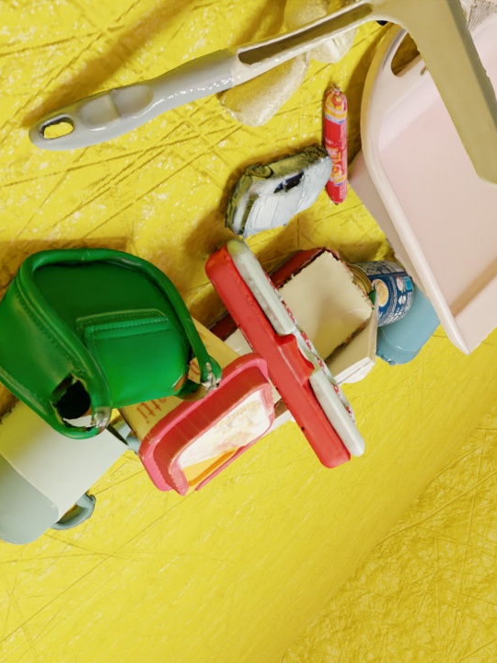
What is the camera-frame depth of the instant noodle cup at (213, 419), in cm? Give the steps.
Edge pixels: (261, 357), (154, 484)
True size across the line of sight: about 12.9 cm
Size in pixels = sqrt((261 - 154)^2 + (484 - 357)^2) = 166 px
Focal length: about 840 px
Depth = focal length * true size / size in pixels = 840 * 12.9 / 166 = 65.3 cm
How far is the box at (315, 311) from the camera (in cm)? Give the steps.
Edge pixels: (209, 325), (376, 325)
True size across the line of sight: about 15.2 cm
Size in pixels = 376 - 209 = 167 px
Depth = focal length * true size / size in pixels = 840 * 15.2 / 167 = 76.5 cm
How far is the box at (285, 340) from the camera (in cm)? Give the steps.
Edge pixels: (220, 248), (350, 458)
True size across the line of sight: about 20.2 cm
Size in pixels = sqrt((350 - 220)^2 + (458 - 248)^2) = 247 px
Depth = focal length * true size / size in pixels = 840 * 20.2 / 247 = 68.7 cm
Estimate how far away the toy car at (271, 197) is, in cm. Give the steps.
Edge pixels: (225, 209), (330, 174)
True size across the line of sight: about 9.0 cm
Size in pixels = sqrt((330 - 225)^2 + (209 - 174)^2) = 111 px
Depth = focal length * true size / size in pixels = 840 * 9.0 / 111 = 68.1 cm
